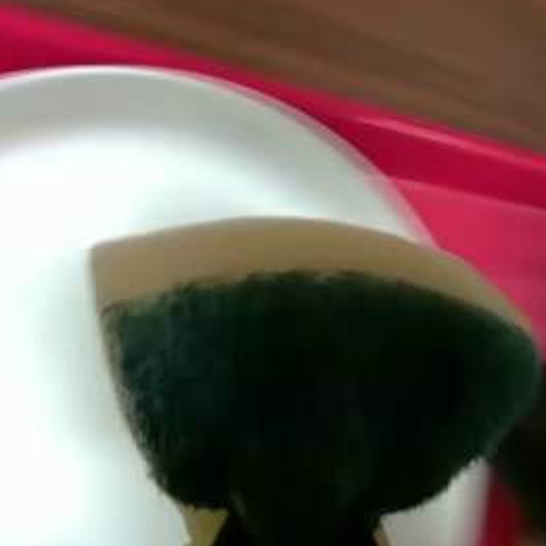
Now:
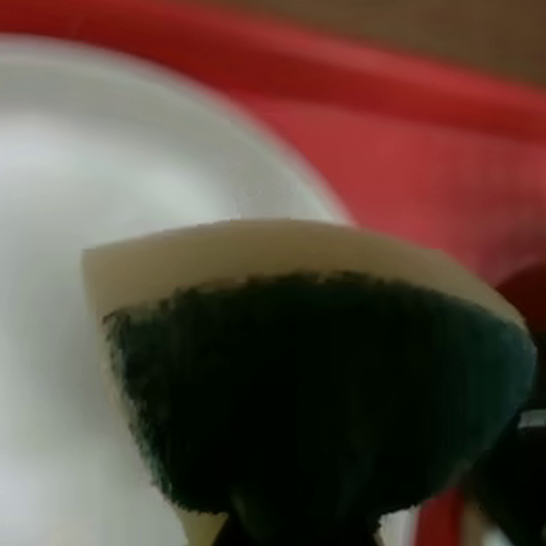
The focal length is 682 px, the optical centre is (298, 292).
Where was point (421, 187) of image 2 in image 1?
[504, 257]
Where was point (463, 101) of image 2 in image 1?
[543, 183]
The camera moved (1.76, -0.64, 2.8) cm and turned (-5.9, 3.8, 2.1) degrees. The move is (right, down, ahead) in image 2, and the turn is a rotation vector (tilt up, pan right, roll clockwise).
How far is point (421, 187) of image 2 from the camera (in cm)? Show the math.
Same point in image 1: (504, 257)
Lens distortion: small
Without the rotation = (504, 257) rotated by (5.9, -3.8, -2.1) degrees = (455, 181)
Shift in x = 455 - 421 = 34 px
Pixels from centre = 455 - 298 = 157 px
Depth = (focal length * move right - pixels from centre * move ahead) / shift = (682 * 1.76 - 157 * 2.8) / 34 = (1200.32 - 439.6) / 34 = 760.72 / 34 = 22.4 cm
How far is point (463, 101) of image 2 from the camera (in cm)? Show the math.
Same point in image 1: (543, 183)
Lens distortion: small
Without the rotation = (543, 183) rotated by (5.9, -3.8, -2.1) degrees = (492, 104)
Shift in x = 492 - 463 = 29 px
Pixels from centre = 492 - 298 = 194 px
Depth = (focal length * move right - pixels from centre * move ahead) / shift = (682 * 1.76 - 194 * 2.8) / 29 = (1200.32 - 543.2) / 29 = 657.12 / 29 = 22.7 cm
